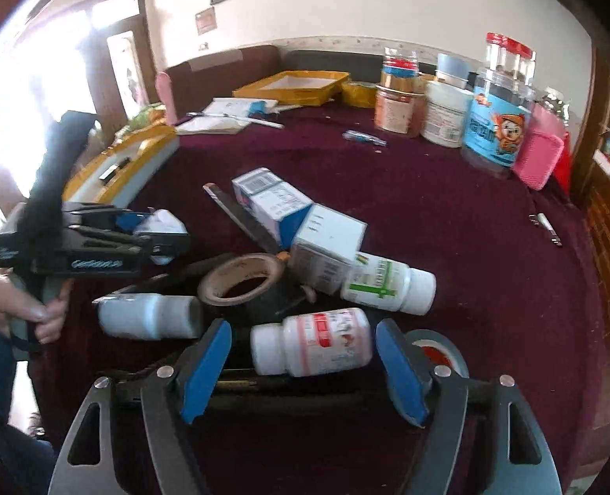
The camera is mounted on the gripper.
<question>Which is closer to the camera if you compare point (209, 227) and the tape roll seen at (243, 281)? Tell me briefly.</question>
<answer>The tape roll seen at (243, 281) sits closer.</answer>
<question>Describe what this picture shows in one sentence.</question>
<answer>A gripper with blue fingertips reaches toward bottles, small boxes and tape on a cloth-covered table, with jars and yellow-edged trays behind and another hand-held gripper at the left.</answer>
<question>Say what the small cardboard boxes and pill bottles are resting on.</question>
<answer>a dark maroon cloth</answer>
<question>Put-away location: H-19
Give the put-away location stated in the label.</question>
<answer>H-19</answer>
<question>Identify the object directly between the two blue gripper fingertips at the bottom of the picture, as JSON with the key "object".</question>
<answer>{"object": "white bottle with a red and white label"}</answer>
